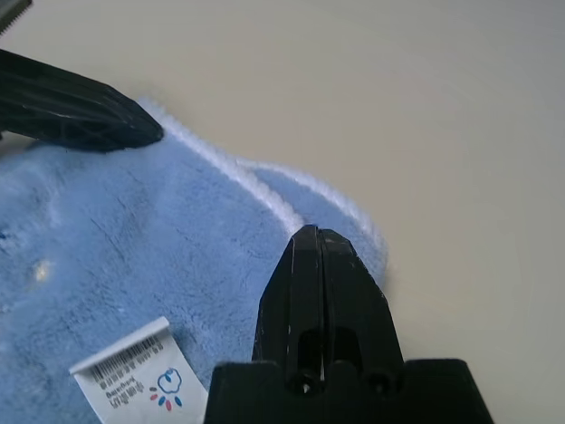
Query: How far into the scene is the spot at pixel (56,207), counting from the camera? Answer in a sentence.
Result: I'd estimate 6.5 in.
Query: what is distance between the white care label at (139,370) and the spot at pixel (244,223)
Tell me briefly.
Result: approx 2.9 in
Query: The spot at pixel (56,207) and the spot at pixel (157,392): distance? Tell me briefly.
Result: Close to 3.9 in.
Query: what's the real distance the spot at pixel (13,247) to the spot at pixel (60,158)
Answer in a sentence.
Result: I'd say 1.9 in.
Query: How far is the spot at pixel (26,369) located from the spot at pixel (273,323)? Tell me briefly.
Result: 4.3 in
